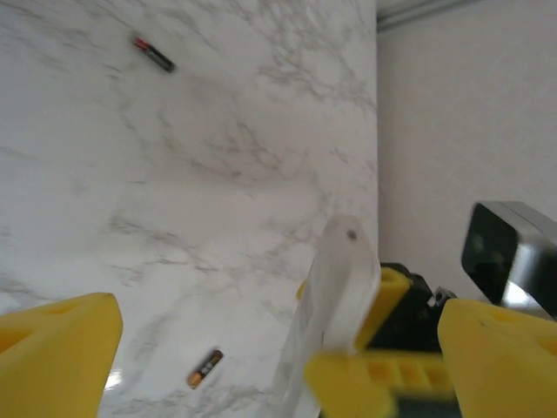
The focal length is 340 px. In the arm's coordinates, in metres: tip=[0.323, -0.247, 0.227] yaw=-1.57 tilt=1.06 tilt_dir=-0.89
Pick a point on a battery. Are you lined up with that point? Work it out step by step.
Battery: pixel (215, 356)
Where the gripper would land if lowered straight down: (19, 261)
Offset right in the image ≈ 0.171 m
Offset up in the image ≈ -0.108 m
Image right, in the arm's axes = (cos(yaw), sin(yaw)) = (cos(-1.57), sin(-1.57)) = (0.001, -1.000)
Image up, in the arm's axes = (-sin(yaw), cos(yaw)) = (1.000, 0.001)
Move = offset right * image right + offset up * image up = 0.171 * (0.001, -1.000) + (-0.108) * (1.000, 0.001) = (-0.108, -0.171) m
Goal = tip + move = (0.323, -0.247) + (-0.108, -0.171) = (0.215, -0.418) m
Length of the move = sqrt((-0.108)^2 + (-0.171)^2) = 0.202 m
Lined up (within 0.02 m)? 0.202 >= 0.02, so no
